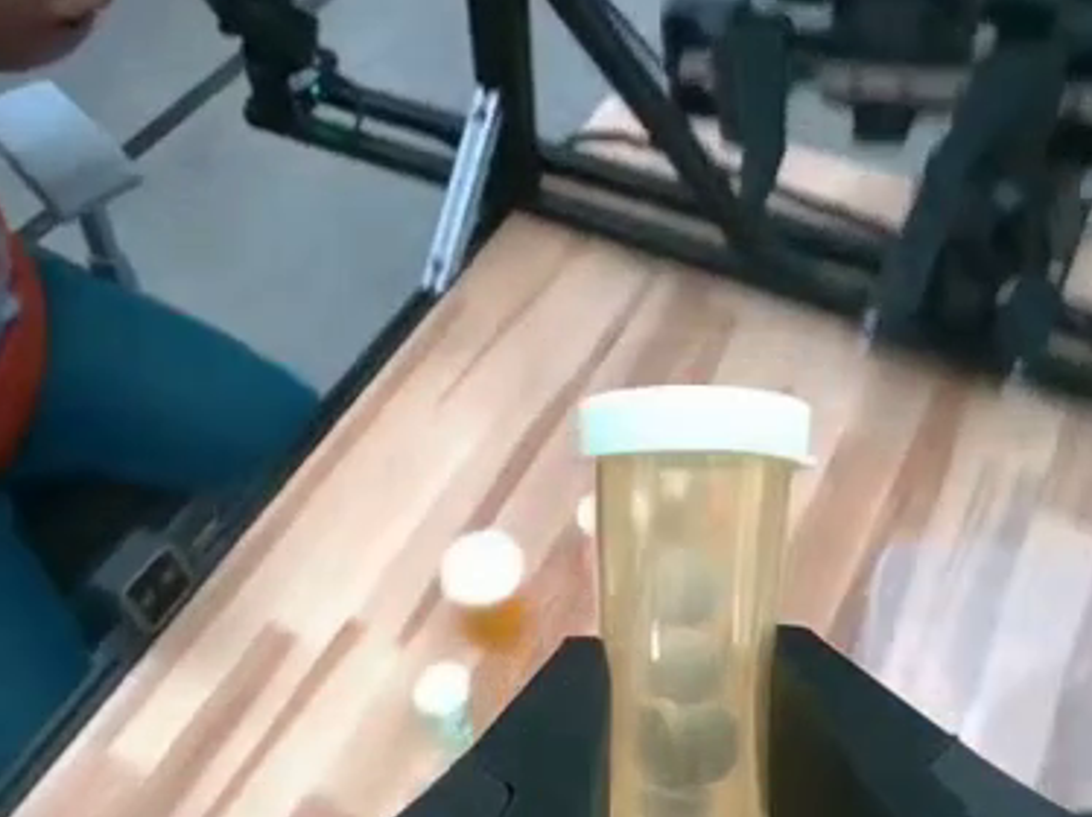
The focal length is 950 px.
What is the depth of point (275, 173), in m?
2.159
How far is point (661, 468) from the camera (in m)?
0.098
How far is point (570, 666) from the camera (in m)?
0.099
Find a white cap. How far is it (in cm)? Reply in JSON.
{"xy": [480, 567], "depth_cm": 53.0}
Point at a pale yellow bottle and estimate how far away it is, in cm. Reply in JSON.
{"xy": [696, 444], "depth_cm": 9.7}
